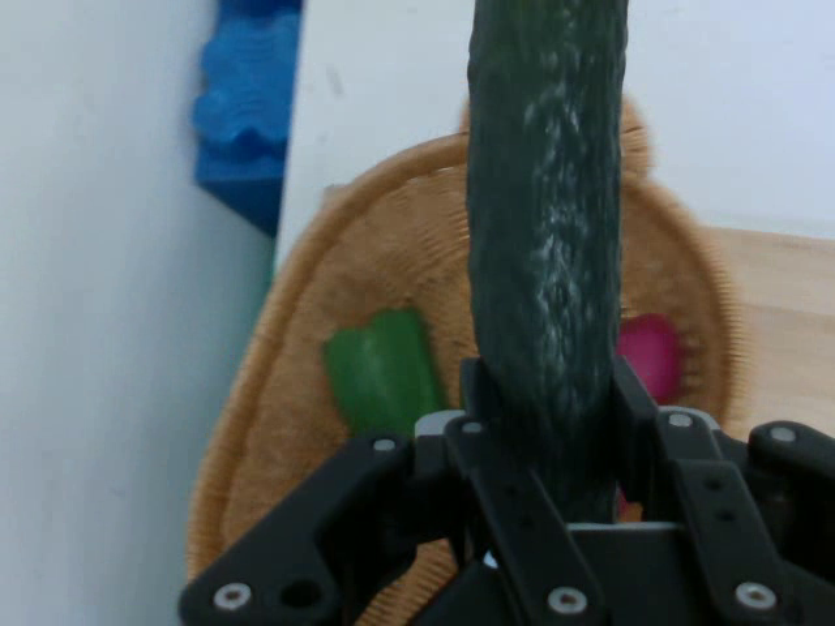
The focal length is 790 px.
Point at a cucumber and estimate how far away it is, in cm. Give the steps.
Pixel: (546, 58)
Opposite edges: (470, 257), (619, 261)
Size in pixels = √((619 - 470)² + (261 - 257)²) = 149 px
Actual size ≈ 3.2 cm
Depth = focal length · actual size / size in pixels = 790 · 3.2 / 149 = 17.0 cm
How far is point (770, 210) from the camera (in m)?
0.463
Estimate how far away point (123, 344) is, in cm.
68.3
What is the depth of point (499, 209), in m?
0.164
